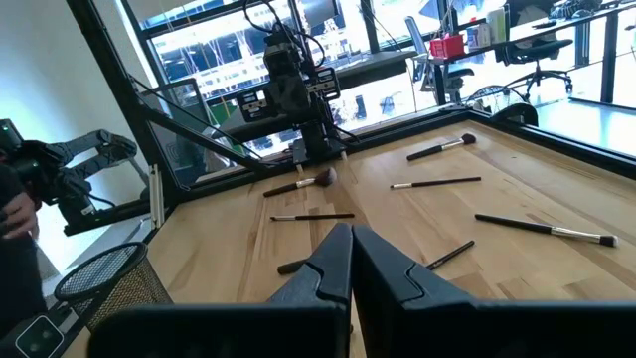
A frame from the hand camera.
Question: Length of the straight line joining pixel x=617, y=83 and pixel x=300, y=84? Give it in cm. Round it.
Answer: Around 363 centimetres.

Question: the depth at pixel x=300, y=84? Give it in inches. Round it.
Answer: Pixel x=300, y=84 sits about 22 inches away.

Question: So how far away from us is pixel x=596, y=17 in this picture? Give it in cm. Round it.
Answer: About 259 centimetres from the camera.

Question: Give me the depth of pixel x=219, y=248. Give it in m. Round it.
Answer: About 0.52 metres.

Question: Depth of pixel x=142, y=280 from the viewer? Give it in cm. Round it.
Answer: That's 34 centimetres.

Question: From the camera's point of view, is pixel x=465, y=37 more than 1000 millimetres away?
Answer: yes

